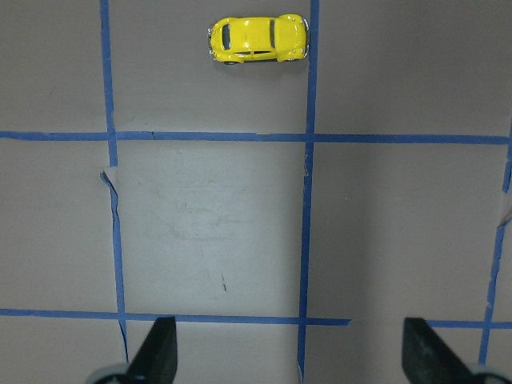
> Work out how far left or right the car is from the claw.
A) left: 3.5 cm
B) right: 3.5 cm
A) left: 3.5 cm
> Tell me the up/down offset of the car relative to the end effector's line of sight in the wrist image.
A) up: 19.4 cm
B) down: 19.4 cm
A) up: 19.4 cm
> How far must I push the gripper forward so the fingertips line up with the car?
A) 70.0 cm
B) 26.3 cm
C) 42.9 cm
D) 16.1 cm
B) 26.3 cm
